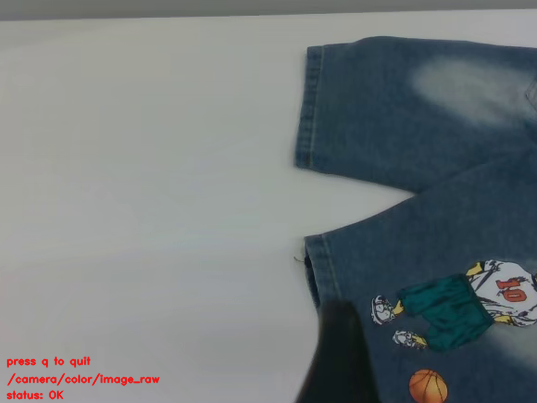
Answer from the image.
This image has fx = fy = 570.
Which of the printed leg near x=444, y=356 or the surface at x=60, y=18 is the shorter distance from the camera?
printed leg near x=444, y=356
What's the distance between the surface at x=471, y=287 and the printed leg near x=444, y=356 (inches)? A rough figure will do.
3
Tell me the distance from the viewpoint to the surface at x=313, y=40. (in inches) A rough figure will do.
27
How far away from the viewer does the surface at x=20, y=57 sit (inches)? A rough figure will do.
26
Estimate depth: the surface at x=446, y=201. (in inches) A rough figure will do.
21
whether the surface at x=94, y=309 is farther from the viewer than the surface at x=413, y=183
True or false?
False
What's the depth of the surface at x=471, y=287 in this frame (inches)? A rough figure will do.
19
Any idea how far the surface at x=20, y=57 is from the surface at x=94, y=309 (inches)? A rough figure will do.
14
